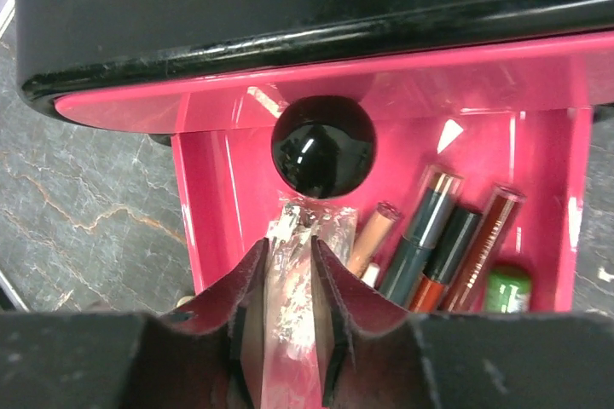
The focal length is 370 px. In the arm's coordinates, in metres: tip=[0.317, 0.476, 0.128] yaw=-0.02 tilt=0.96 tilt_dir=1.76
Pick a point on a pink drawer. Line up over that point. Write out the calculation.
Pink drawer: at (502, 91)
Going straight down, the gripper lands at: (338, 235)
Offset right in the image ≈ 0.070 m
Offset up in the image ≈ 0.044 m
Image right, in the arm's axes = (cos(yaw), sin(yaw)) = (cos(-0.02), sin(-0.02)) = (1.000, -0.020)
Image up, in the arm's axes = (-sin(yaw), cos(yaw)) = (0.020, 1.000)
Move = offset right × image right + offset up × image up = 0.070 × (1.000, -0.020) + 0.044 × (0.020, 1.000) = (0.071, 0.043) m
Goal = tip + move = (0.317, 0.476) + (0.071, 0.043) = (0.388, 0.519) m
Distance to move = √(0.071² + 0.043²) = 0.083 m
Lined up before the move (within 0.02 m)? 0.083 ≥ 0.02, so no
